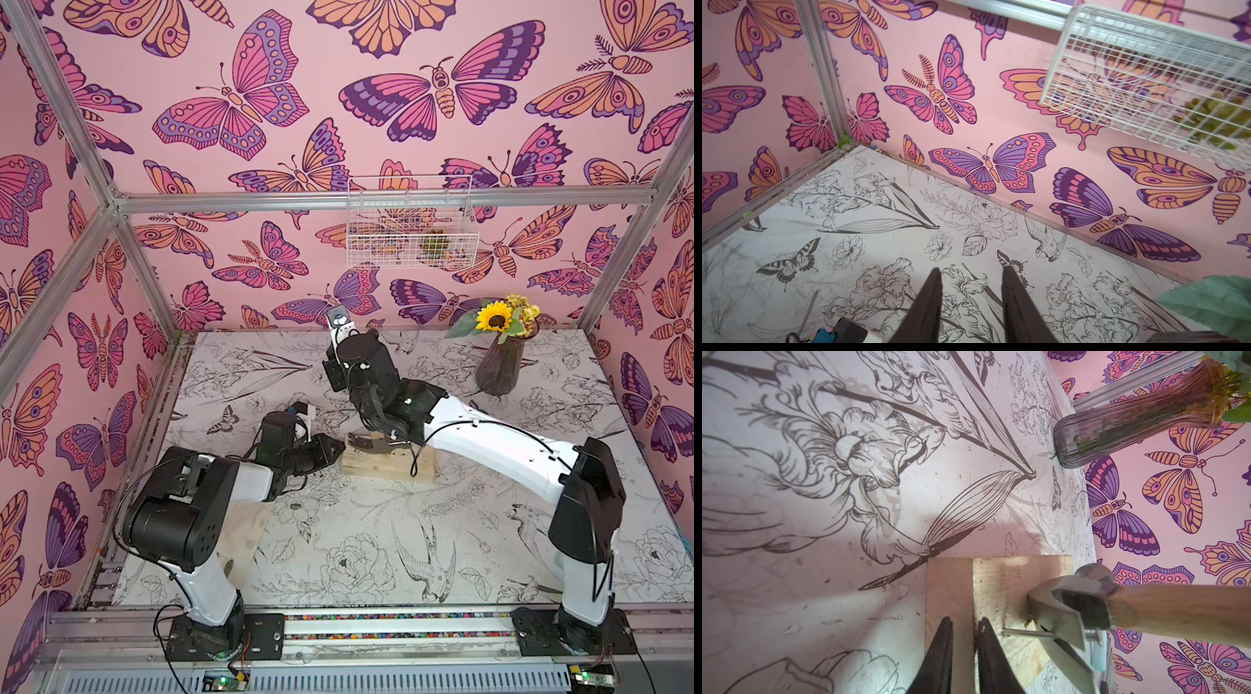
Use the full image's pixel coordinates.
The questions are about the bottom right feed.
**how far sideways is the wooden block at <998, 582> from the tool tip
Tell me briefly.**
Just about 1.9 cm right.

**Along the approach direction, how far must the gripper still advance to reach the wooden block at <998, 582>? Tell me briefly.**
Around 2.7 cm forward.

